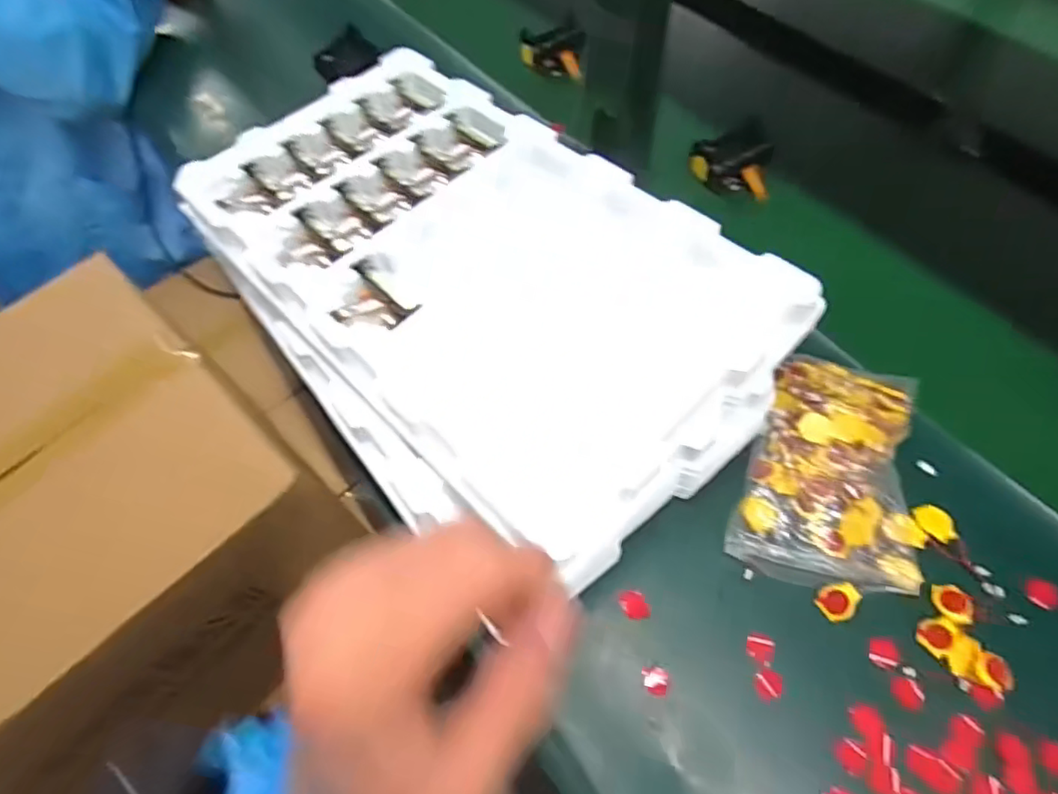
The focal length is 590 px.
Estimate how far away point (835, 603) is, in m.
0.372
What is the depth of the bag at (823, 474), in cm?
40.7
